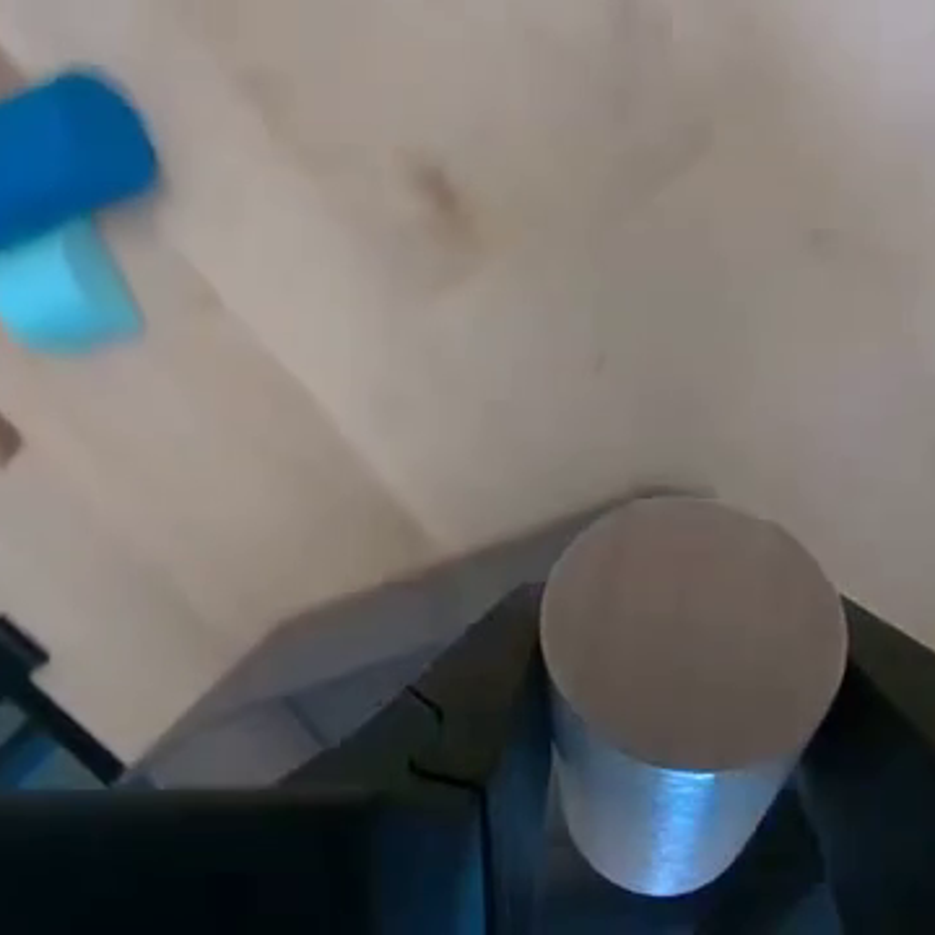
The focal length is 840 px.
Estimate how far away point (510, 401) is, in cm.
23.8
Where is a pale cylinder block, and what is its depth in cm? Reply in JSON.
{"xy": [686, 681], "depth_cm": 7.8}
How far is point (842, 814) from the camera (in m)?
0.09
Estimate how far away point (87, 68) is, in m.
0.22
